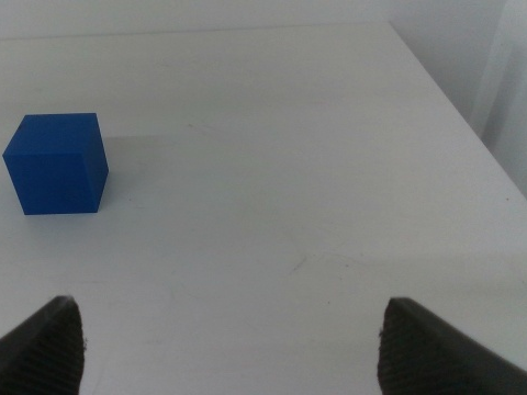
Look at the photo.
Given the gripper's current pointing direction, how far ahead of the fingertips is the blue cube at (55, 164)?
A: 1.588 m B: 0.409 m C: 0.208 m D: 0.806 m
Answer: C
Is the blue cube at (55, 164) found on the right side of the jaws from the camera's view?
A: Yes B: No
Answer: B
